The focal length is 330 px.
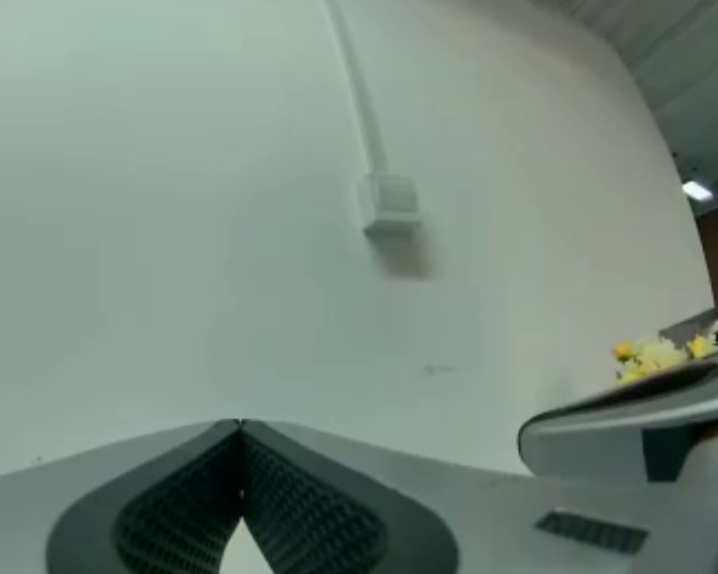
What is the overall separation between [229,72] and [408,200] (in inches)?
15.50

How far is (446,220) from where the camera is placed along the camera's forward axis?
2.060ft

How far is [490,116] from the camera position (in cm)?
78.2

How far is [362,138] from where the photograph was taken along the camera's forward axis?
1.925 ft

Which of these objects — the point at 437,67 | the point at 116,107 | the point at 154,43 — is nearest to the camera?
the point at 116,107

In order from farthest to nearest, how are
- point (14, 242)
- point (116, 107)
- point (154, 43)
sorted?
point (154, 43) → point (116, 107) → point (14, 242)

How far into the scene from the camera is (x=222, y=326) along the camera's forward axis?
1.369ft

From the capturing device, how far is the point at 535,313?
0.687m

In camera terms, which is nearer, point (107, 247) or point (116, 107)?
point (107, 247)

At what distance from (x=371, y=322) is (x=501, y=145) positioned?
21.89 inches

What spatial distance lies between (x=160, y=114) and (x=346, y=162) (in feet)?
1.074

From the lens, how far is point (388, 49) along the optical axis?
69.3 cm

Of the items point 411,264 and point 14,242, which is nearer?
point 14,242

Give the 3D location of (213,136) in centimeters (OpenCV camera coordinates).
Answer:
(-22.0, -24.4, 46.4)

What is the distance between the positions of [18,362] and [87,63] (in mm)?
537

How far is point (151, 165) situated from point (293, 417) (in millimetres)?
425

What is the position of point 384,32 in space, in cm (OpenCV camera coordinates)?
(10.0, -60.5, 70.7)

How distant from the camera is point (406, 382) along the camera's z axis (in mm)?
523

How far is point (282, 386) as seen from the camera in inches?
17.26

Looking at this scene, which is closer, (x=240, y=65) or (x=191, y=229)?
(x=191, y=229)

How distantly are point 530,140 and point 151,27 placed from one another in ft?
3.029

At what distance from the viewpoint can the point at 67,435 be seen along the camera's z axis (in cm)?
29.8

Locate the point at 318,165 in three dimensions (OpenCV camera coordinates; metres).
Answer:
(-0.061, -0.202, 0.534)
